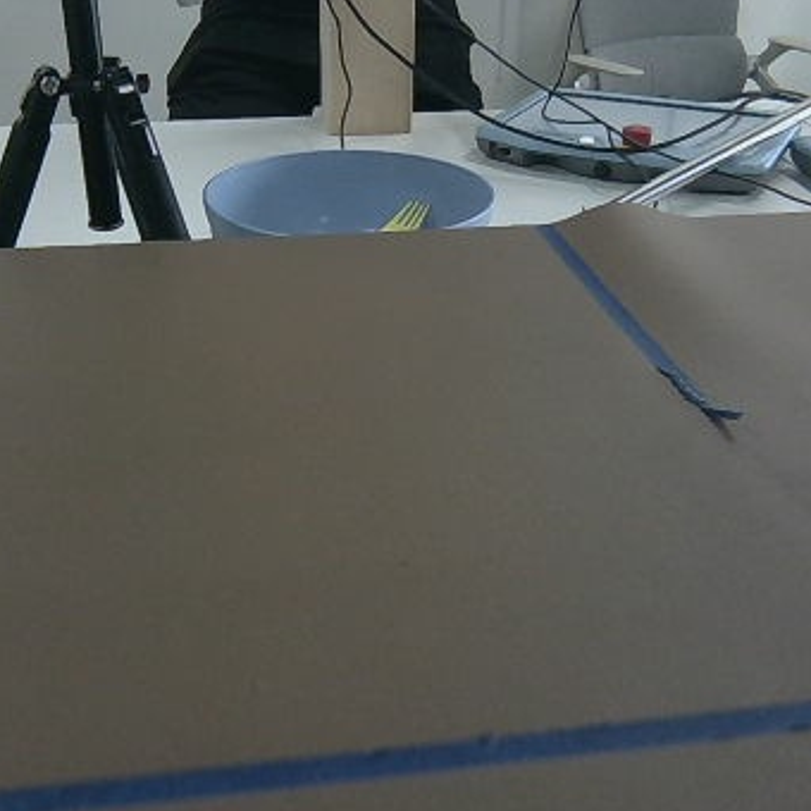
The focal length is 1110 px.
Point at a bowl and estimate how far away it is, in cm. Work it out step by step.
Position in the image: (316, 192)
Edges: (203, 196), (489, 188)
Apparent size = √((489 − 203)² + (196 − 188)²) = 286 px
Actual size ≈ 19.5 cm
Distance = focal length × actual size ÷ apparent size = 1110 × 19.5 ÷ 286 = 75.7 cm
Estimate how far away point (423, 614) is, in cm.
34.9
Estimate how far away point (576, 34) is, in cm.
234.0
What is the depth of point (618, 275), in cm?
59.8
